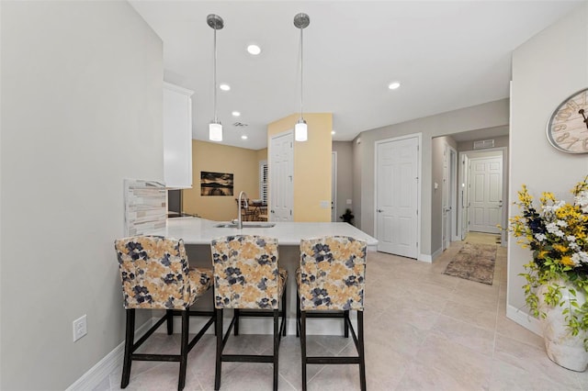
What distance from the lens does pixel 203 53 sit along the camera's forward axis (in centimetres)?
221

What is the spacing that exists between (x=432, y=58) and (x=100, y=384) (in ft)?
12.8

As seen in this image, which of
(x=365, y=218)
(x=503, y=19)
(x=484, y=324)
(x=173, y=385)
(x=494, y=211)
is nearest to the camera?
(x=173, y=385)

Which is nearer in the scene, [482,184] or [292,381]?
[292,381]

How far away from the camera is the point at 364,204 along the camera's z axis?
5.02 metres

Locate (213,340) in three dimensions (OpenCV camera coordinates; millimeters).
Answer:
(-704, 1275, 1908)

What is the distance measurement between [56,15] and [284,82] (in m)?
1.99

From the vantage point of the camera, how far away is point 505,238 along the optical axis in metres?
5.06

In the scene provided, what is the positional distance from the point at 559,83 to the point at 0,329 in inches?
156

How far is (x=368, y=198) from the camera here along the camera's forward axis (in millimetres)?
4918

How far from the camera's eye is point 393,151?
4492 millimetres

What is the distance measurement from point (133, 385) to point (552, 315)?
302 centimetres

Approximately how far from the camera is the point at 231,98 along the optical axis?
10.6ft

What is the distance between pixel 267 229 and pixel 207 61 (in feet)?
6.24

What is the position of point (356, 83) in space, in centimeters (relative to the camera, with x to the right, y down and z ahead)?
(80, -143, 278)

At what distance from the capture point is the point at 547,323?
167cm

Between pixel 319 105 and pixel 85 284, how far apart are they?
10.9 ft

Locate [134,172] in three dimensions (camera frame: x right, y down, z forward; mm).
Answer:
(-1304, -192, 1783)

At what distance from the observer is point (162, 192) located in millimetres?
2133

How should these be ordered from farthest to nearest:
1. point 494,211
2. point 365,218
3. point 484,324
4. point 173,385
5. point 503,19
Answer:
point 494,211
point 365,218
point 484,324
point 503,19
point 173,385

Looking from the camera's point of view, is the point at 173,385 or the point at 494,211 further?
the point at 494,211

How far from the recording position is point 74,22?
129 centimetres

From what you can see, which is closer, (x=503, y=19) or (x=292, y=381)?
(x=292, y=381)
